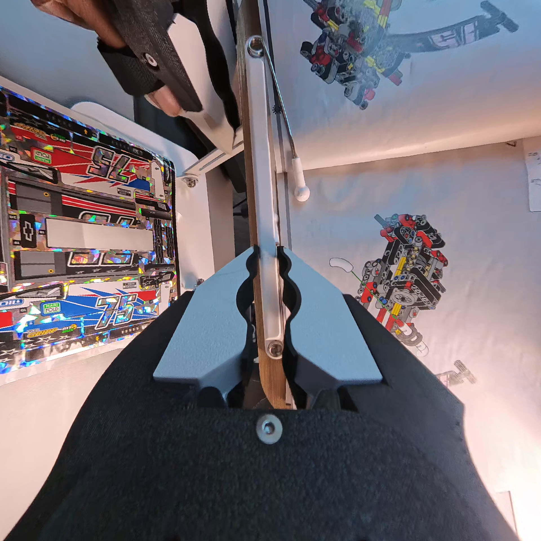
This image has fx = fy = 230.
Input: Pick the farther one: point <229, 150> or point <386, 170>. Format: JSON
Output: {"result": "point <229, 150>"}
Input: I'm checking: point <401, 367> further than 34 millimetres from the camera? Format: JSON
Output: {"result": true}
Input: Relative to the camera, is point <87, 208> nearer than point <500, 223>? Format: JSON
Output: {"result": false}
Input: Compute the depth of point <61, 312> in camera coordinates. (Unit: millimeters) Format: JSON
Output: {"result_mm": 178}
